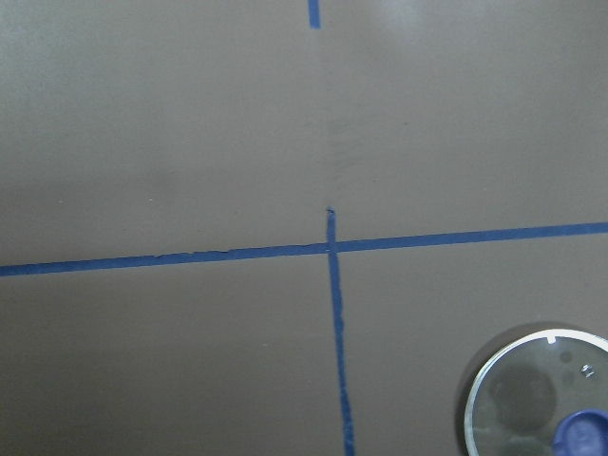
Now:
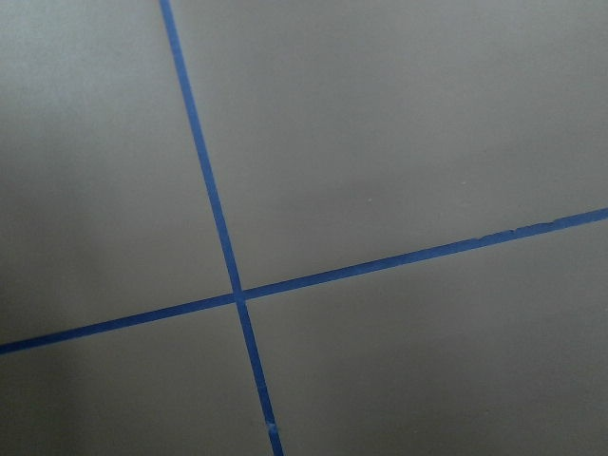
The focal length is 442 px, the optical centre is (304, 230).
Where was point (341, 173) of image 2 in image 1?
[39, 171]
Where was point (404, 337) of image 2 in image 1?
[72, 343]
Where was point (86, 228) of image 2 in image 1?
out of view
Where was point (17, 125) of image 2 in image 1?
out of view
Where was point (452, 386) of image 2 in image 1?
[110, 398]
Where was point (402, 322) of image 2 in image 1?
[72, 327]
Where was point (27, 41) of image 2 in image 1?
out of view
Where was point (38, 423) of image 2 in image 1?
out of view
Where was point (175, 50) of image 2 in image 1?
out of view
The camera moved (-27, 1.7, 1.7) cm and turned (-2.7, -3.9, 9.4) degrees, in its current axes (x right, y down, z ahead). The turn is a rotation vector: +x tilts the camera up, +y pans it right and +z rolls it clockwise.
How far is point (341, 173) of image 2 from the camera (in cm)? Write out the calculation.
Match in image 1: (39, 171)
Lens distortion: small
Without the rotation = (39, 171) rotated by (2.7, 3.9, -9.4) degrees = (70, 193)
Disparity in x = 70 - 341 = -271 px
Pixels from centre = 70 - 304 = -234 px
Depth = (focal length * move right - pixels from centre * move ahead) / disparity = (442 * (-27) - (-234) * 1.7) / (-271) = (-11934 - (-397.8)) / (-271) = -11536.2 / (-271) = 42.6 cm
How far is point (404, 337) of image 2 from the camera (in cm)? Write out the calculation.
Match in image 1: (72, 343)
Lens distortion: small
Without the rotation = (72, 343) rotated by (2.7, 3.9, -9.4) degrees = (130, 350)
Disparity in x = 130 - 404 = -274 px
Pixels from centre = 130 - 304 = -174 px
Depth = (focal length * move right - pixels from centre * move ahead) / disparity = (442 * (-27) - (-174) * 1.7) / (-274) = (-11934 - (-295.8)) / (-274) = -11638.2 / (-274) = 42.5 cm
